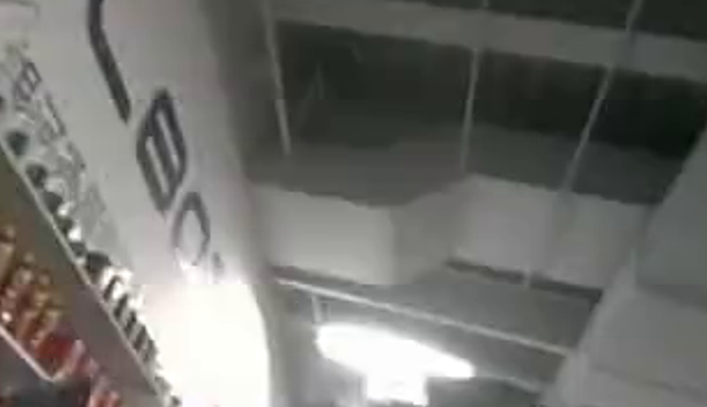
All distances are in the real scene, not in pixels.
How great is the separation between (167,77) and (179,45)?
162 mm

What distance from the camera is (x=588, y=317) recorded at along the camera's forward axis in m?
6.220

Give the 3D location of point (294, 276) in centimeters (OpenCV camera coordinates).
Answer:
(-50.4, 60.2, 637.8)

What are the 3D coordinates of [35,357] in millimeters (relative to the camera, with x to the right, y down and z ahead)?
(-1005, 488, 2301)

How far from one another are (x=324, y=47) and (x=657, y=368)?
3.130 m

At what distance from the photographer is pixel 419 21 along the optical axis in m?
3.854

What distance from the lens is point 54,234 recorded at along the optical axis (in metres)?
2.106

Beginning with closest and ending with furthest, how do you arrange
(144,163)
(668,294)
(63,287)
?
1. (63,287)
2. (144,163)
3. (668,294)

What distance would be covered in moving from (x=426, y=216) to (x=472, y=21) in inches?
69.04

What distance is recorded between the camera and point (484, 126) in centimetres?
515.9

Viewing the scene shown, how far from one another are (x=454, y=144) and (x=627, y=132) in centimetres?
101.9

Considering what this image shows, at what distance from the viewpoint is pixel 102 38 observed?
110.09 inches

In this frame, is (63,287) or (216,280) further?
(216,280)

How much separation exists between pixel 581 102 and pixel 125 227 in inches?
110.49

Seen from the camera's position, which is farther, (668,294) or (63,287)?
(668,294)

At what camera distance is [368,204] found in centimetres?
497.9

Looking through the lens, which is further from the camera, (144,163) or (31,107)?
(144,163)

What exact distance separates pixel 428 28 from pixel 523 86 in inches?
44.14

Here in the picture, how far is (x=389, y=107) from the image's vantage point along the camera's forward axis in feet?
17.573

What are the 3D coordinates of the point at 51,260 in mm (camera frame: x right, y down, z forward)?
(-927, 174, 2247)

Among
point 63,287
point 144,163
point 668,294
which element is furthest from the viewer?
point 668,294

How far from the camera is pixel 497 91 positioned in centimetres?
491.6

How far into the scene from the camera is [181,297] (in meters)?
4.465
